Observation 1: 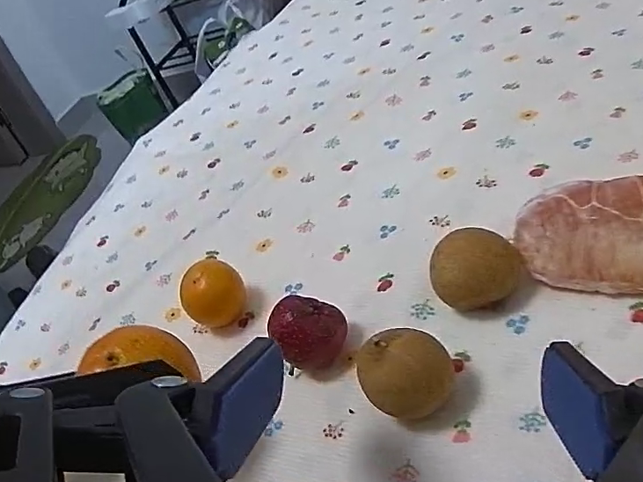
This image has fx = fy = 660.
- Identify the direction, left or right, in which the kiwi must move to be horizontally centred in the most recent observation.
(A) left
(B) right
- A
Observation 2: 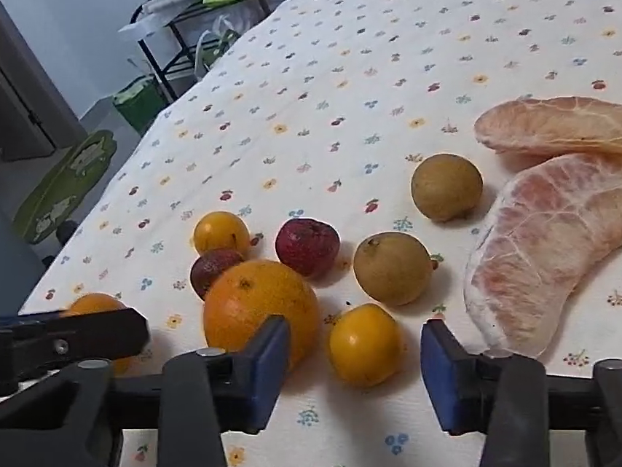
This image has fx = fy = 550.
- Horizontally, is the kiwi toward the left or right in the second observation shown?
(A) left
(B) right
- B
